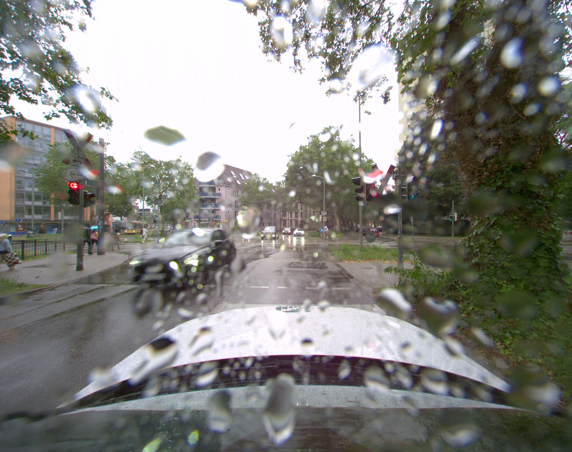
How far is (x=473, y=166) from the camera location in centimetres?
2762

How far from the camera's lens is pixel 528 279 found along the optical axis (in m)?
6.19

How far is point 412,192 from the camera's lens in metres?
6.83

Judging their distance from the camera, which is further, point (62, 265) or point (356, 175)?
point (62, 265)

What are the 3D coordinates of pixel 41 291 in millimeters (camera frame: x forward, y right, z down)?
(5166, -5997, 1591)

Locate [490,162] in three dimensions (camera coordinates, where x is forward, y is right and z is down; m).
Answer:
(24.64, 23.08, -7.09)

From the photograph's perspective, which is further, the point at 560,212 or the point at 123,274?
the point at 560,212

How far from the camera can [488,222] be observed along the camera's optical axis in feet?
117

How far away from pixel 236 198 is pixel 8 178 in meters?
44.0

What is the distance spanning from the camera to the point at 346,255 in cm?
989

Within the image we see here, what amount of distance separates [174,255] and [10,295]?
128 inches

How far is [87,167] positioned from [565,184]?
36307 millimetres

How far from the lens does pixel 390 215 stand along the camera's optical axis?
39850 mm

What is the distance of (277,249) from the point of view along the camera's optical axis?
1297 cm

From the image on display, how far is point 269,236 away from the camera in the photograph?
26573 mm

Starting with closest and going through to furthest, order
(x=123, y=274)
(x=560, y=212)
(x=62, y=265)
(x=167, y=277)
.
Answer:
1. (x=167, y=277)
2. (x=123, y=274)
3. (x=62, y=265)
4. (x=560, y=212)

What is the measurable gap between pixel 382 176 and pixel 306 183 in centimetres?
2921

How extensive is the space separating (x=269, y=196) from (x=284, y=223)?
20.3 m

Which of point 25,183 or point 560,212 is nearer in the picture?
point 560,212

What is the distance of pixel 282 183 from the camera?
2541 inches

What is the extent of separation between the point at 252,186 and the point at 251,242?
27269 millimetres

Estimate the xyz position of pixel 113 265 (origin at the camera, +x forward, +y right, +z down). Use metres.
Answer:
(8.75, -7.22, 1.65)

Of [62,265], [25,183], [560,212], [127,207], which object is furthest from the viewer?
[127,207]
